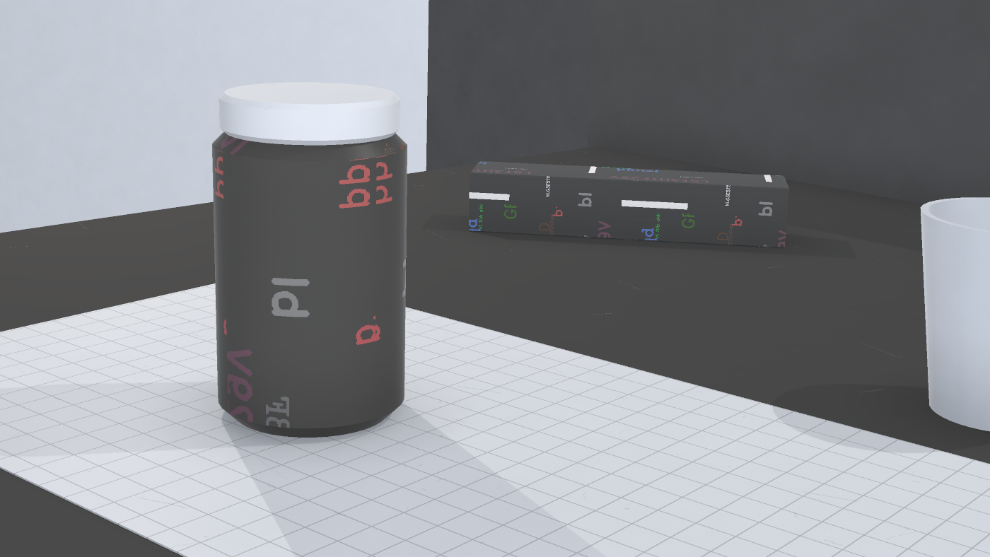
The distance from the camera to the jar at (310, 256) comes out to 52.6 cm.
The point at (638, 158) has a depth from the camera of 119.3 cm.
The segment joining the point at (578, 56) and the box at (629, 203) has a length of 118.4 cm.
The depth of the box at (629, 203) exceeds that of the point at (217, 333) by 33.2 cm.
